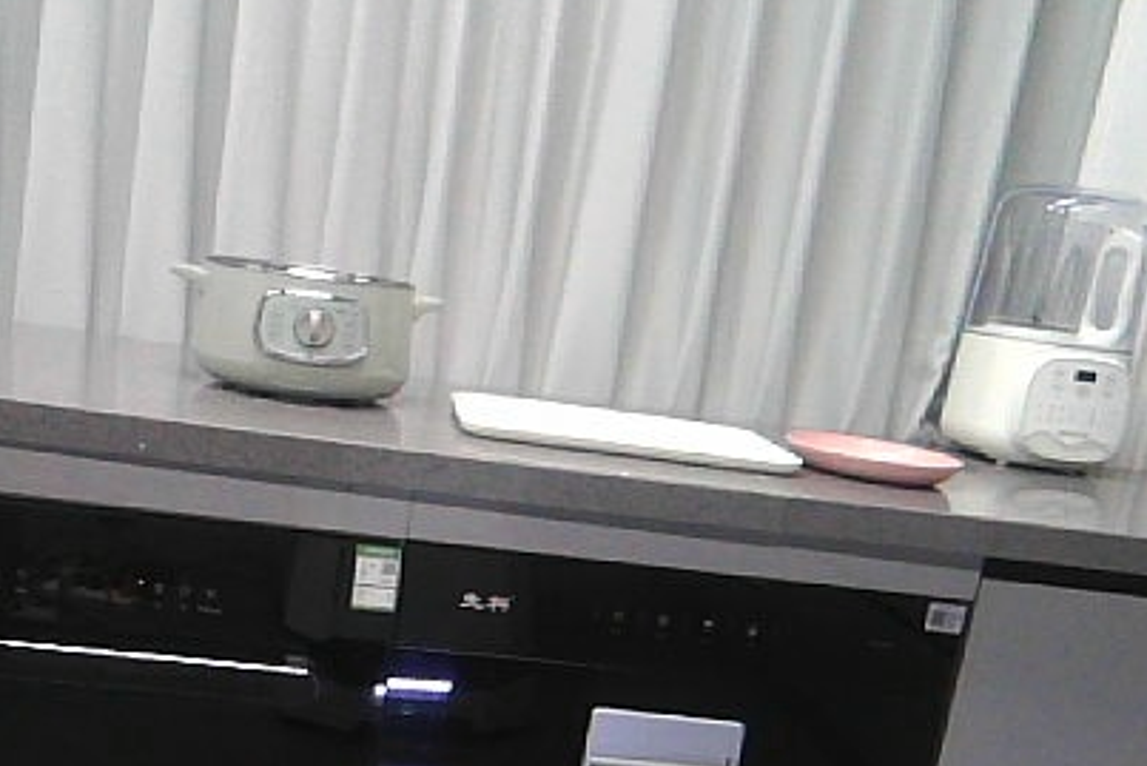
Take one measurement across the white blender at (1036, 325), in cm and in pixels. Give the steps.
Actual span ≈ 21.7 cm
Edge pixels: (969, 314), (1135, 342)
Apparent span = √((1135 − 969)² + (342 − 314)²) = 168 px
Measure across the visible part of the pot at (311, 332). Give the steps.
Actual span ≈ 23.9 cm
Edge pixels: (191, 315), (407, 346)
Apparent span = √((407 − 191)² + (346 − 315)²) = 218 px
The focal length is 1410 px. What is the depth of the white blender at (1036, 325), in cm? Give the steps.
Depth = focal length × actual span ÷ apparent span = 1410 × 21.7 ÷ 168 = 182.1 cm
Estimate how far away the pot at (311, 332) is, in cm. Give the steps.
Depth = focal length × actual span ÷ apparent span = 1410 × 23.9 ÷ 218 = 154.6 cm
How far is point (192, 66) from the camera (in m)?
1.834
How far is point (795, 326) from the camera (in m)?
1.988
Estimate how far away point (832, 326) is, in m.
2.013
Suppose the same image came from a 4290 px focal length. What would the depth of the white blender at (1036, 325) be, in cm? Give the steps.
Depth = focal length × actual span ÷ apparent span = 4290 × 21.7 ÷ 168 = 554.1 cm
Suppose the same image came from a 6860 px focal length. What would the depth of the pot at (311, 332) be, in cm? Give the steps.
Depth = focal length × actual span ÷ apparent span = 6860 × 23.9 ÷ 218 = 752.1 cm
